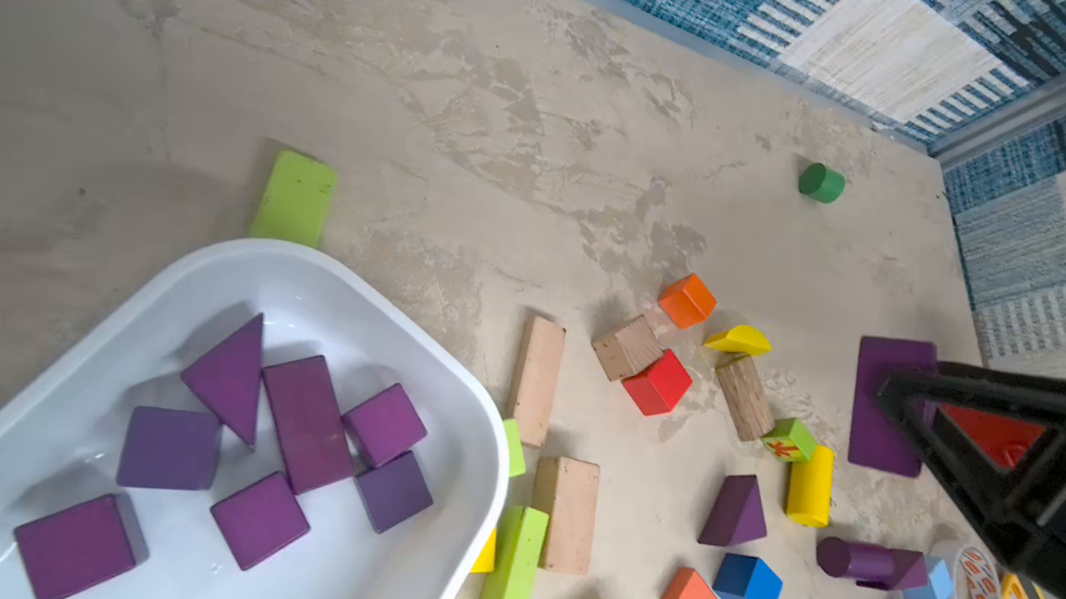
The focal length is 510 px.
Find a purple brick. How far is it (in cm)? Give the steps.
Pixel: (262, 518)
Endpoints: (244, 488), (277, 551)
Span in the image = √((277 − 244)² + (551 − 488)²) = 71 px
True span ≈ 2.8 cm
Distance from the camera = focal length × true span / span in the image = 510 × 2.8 / 71 = 20.1 cm
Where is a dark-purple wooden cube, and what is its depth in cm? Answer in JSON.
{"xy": [395, 490], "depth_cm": 25.9}
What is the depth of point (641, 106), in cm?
41.1
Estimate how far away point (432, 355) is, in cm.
23.4
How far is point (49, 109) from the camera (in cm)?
23.1
